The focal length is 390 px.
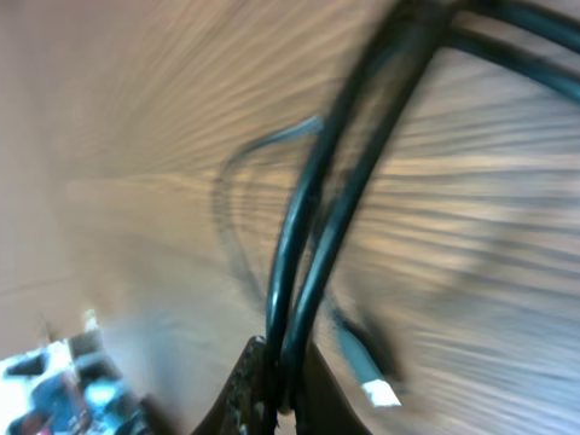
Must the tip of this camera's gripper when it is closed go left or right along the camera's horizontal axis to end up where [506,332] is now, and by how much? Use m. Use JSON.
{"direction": "right", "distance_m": 0.075}

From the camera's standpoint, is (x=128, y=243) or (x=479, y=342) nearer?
(x=479, y=342)

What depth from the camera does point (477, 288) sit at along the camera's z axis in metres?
0.140

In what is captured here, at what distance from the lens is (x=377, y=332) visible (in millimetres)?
184

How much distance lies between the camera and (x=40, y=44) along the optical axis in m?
0.605

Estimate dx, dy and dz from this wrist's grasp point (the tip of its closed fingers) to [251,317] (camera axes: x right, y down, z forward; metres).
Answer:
(-0.027, 0.035, 0.180)

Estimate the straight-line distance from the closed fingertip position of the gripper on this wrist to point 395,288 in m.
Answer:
0.087

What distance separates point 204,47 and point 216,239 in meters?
0.131

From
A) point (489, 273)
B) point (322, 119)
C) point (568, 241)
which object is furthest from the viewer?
point (322, 119)

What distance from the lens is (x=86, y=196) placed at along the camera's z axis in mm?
592

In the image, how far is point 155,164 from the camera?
0.349 m

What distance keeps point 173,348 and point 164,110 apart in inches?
10.29

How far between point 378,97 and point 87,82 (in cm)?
41.5

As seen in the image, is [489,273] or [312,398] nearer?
[312,398]

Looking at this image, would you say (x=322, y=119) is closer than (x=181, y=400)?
Yes

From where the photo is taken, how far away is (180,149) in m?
0.302

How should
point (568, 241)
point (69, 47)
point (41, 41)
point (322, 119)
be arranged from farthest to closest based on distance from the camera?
point (41, 41) → point (69, 47) → point (322, 119) → point (568, 241)

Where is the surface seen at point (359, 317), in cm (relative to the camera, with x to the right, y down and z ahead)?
(3.4, 4.9, 19.1)

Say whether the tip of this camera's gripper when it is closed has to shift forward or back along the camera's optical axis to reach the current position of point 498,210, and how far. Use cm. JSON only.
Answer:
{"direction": "forward", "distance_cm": 3.3}

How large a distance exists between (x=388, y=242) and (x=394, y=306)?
29 millimetres

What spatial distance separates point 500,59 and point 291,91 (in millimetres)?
99

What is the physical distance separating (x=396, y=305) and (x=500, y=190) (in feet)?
0.226

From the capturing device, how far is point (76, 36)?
0.449m

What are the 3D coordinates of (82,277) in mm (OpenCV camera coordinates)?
(-413, 119, 784)

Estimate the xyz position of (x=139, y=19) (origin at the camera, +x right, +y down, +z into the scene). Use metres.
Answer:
(-0.119, -0.156, 0.307)

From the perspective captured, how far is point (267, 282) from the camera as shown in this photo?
0.249m

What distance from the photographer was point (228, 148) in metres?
0.249
